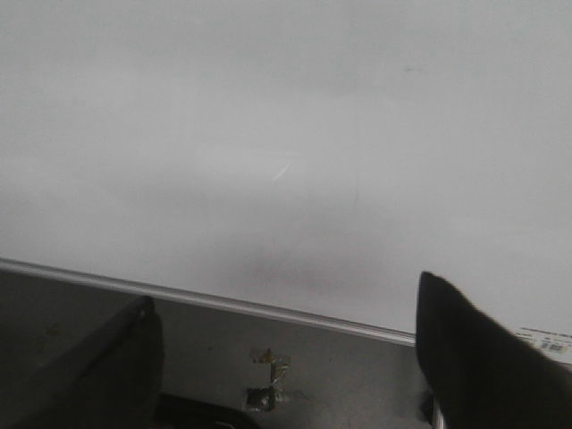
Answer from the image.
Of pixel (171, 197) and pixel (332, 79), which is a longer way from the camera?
Pixel (171, 197) sits farther back.
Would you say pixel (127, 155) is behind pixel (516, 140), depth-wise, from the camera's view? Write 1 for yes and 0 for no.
1
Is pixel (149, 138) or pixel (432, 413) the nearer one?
That's pixel (149, 138).
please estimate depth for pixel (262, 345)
Estimated at 107.1 cm.
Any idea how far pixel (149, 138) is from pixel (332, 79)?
roughly 14.0 cm
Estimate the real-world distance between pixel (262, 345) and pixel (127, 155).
83.1 cm or so.
